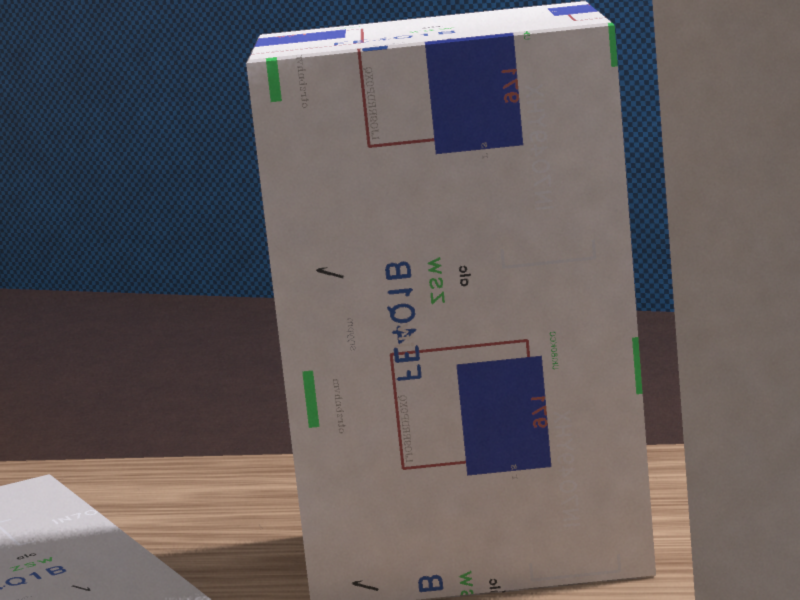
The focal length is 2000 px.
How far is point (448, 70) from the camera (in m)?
0.540
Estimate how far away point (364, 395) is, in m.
0.561
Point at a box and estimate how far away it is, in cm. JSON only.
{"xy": [456, 302], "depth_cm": 55.5}
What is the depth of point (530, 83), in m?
0.541
